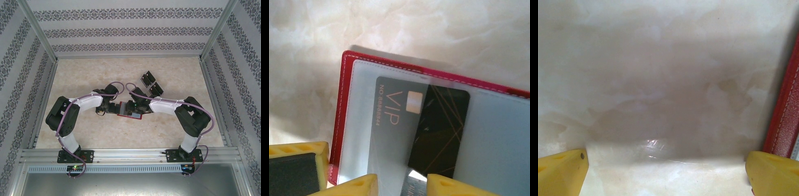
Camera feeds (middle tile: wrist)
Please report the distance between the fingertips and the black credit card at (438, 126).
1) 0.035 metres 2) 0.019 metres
1)
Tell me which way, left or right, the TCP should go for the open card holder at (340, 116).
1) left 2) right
1)
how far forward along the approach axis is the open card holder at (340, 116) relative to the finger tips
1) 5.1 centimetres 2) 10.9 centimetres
1)
